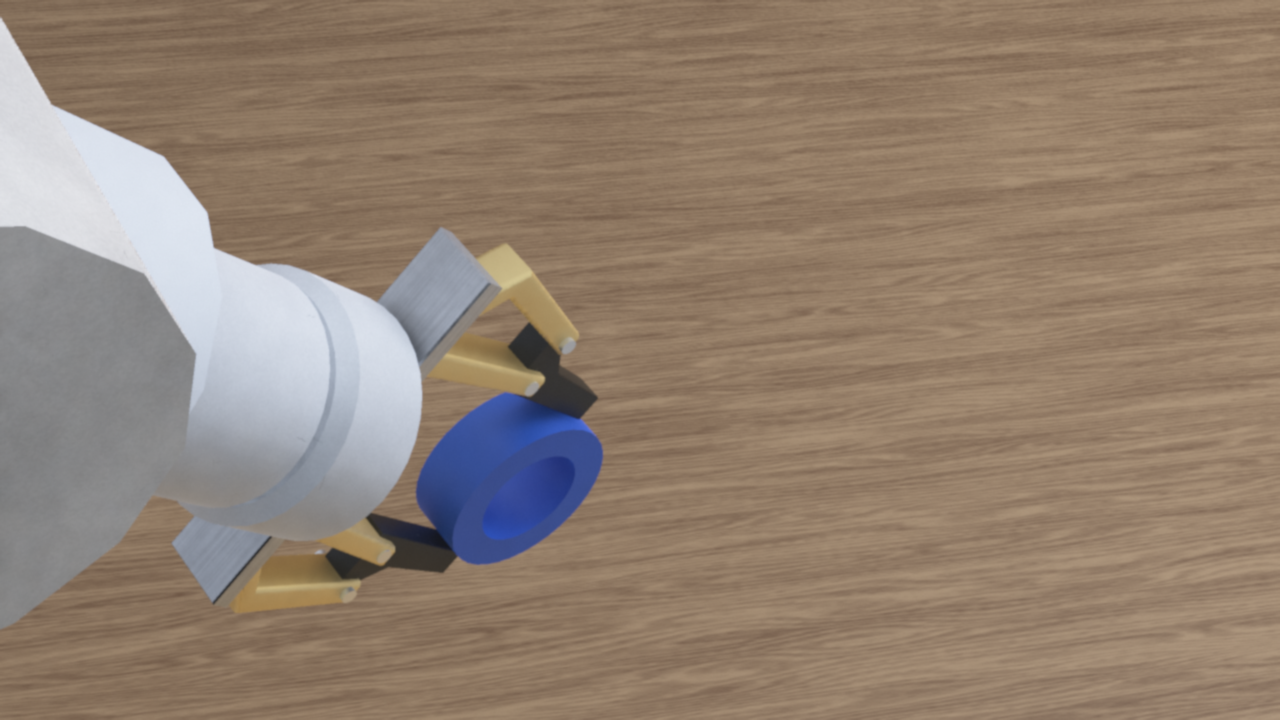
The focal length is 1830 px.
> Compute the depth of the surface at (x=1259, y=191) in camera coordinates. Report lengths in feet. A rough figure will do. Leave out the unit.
7
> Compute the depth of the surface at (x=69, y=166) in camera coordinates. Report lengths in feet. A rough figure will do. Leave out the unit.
1
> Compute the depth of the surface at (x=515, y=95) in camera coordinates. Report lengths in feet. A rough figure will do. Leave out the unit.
7
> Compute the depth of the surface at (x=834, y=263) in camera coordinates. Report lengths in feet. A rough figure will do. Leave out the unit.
6
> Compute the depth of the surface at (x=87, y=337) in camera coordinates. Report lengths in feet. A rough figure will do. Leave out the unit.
1
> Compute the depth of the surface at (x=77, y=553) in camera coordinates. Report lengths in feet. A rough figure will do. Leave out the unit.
1
